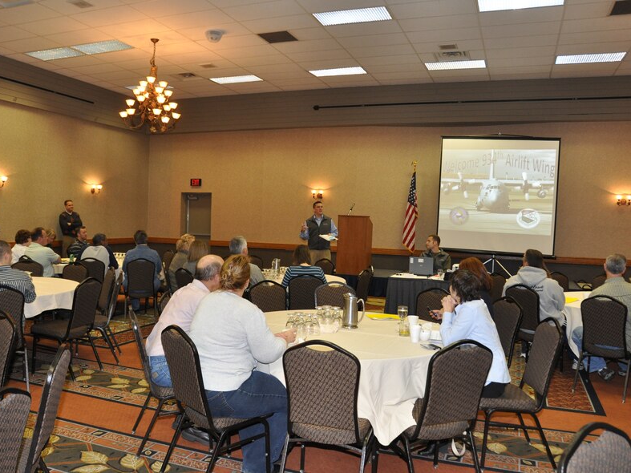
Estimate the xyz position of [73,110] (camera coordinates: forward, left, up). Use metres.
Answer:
(12.16, 5.28, 2.75)

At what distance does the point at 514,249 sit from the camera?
11180mm

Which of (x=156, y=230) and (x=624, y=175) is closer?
(x=624, y=175)

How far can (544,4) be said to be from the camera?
23.2 feet

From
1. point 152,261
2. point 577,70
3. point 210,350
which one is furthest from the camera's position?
point 577,70

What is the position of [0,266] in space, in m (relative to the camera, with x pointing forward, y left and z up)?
(4.70, 2.66, -0.25)

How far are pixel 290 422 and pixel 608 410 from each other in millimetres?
3515

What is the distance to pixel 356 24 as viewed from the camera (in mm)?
8063

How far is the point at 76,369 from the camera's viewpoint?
572 centimetres

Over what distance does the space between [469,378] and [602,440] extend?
1.40m

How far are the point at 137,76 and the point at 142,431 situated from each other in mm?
9070

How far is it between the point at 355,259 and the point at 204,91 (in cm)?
564

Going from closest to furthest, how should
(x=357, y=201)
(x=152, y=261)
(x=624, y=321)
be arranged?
(x=624, y=321) < (x=152, y=261) < (x=357, y=201)

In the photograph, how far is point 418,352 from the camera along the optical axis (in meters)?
3.51

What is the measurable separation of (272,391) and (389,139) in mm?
9685

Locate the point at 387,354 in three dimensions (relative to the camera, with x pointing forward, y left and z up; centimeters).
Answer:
(340, -44, -72)

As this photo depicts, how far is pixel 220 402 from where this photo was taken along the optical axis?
314cm

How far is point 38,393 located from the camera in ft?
16.4

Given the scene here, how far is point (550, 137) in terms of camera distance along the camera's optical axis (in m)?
11.0

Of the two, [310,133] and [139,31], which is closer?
[139,31]

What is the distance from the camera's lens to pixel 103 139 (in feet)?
43.6

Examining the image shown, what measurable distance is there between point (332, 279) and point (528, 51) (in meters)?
5.04
